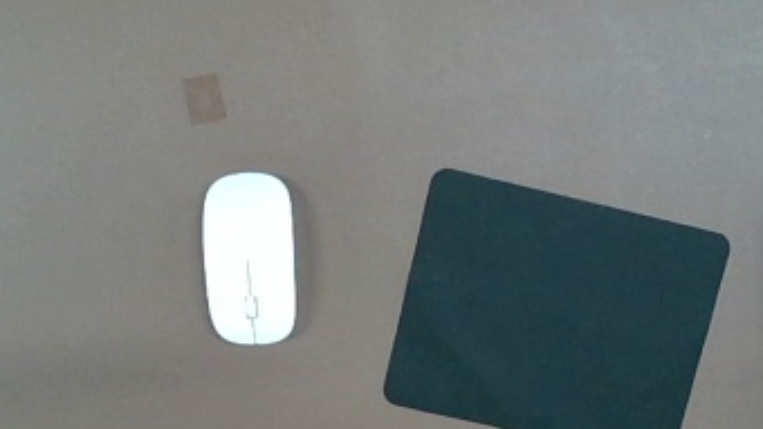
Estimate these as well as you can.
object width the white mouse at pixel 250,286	6 centimetres
